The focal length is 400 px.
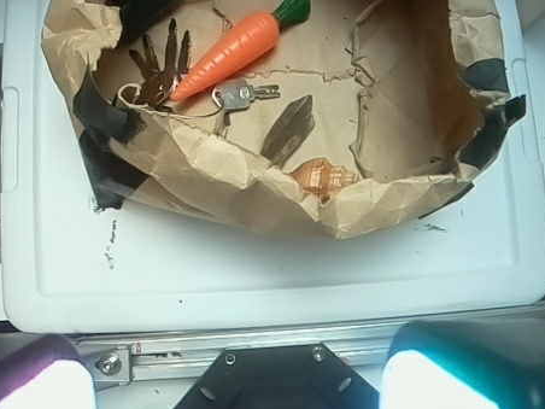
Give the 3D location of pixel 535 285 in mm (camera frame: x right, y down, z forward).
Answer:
(203, 62, 313)

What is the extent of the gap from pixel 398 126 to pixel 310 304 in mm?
153

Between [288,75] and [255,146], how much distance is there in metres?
0.064

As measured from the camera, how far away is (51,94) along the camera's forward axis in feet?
1.002

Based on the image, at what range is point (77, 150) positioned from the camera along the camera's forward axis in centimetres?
30.3

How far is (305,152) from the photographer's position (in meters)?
0.313

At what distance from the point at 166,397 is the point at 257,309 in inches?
3.79

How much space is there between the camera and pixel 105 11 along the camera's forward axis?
0.205 meters

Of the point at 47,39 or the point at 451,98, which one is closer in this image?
the point at 47,39

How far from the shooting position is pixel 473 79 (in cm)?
20.7

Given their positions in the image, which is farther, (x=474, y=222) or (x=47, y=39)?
(x=474, y=222)

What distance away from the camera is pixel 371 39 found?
0.326 meters

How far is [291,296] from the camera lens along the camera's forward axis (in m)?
0.299

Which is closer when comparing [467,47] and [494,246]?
[467,47]

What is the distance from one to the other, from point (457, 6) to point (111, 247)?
0.895ft

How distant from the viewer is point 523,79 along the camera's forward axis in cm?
33.0

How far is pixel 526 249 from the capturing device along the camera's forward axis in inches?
12.44

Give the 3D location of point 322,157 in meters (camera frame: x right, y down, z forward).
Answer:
(0.039, -0.036, 0.314)

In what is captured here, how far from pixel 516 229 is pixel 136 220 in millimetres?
293

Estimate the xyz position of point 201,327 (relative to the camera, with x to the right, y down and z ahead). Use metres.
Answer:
(-0.052, 0.092, 0.292)

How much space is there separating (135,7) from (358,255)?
24.9cm
